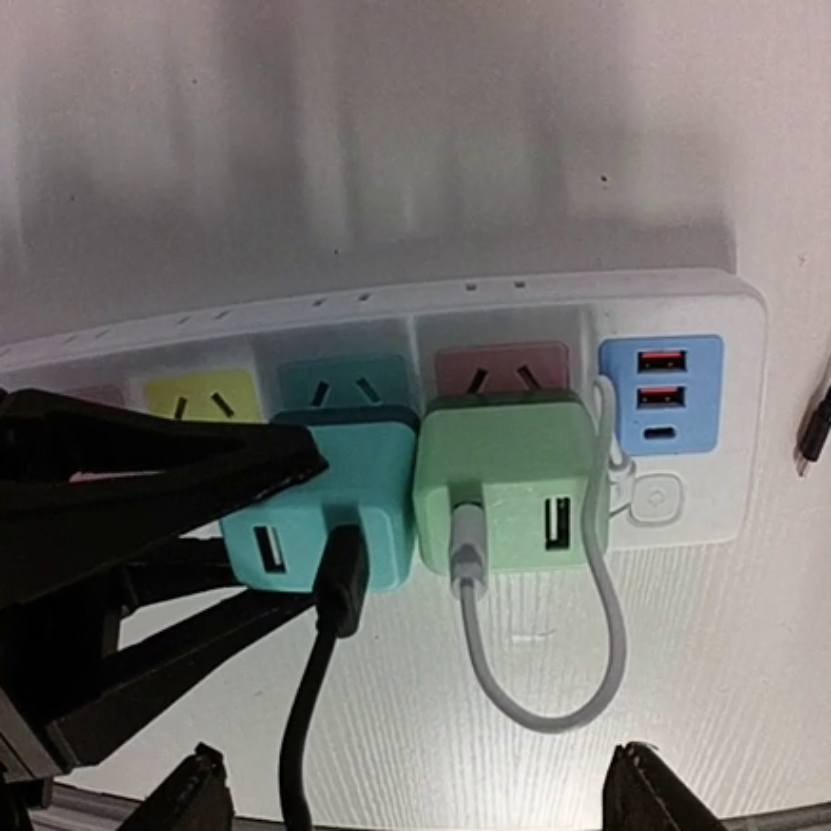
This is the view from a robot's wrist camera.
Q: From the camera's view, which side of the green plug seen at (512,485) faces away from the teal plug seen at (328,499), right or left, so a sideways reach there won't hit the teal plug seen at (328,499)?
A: Right.
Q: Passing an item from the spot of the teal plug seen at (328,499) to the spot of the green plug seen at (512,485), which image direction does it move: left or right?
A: Right.
